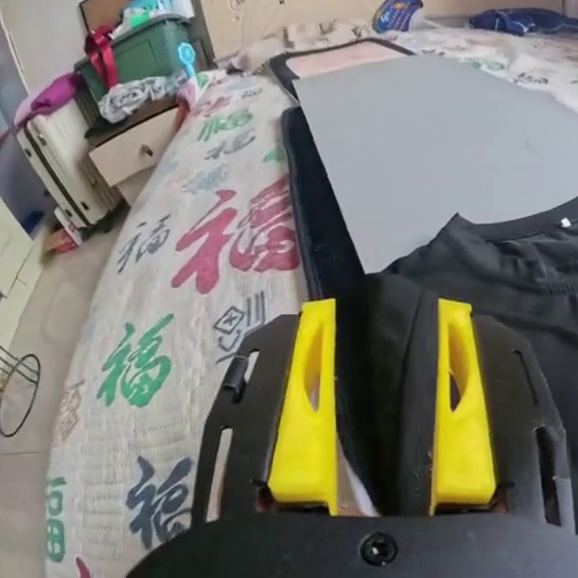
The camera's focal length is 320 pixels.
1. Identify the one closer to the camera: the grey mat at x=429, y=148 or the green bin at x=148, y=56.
the grey mat
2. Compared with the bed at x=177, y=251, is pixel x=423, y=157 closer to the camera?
yes
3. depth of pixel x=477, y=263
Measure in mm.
approx. 378 mm
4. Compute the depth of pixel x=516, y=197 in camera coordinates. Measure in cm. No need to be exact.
approx. 47 cm
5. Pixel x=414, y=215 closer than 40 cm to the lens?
no
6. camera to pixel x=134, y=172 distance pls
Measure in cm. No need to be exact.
approx. 233 cm
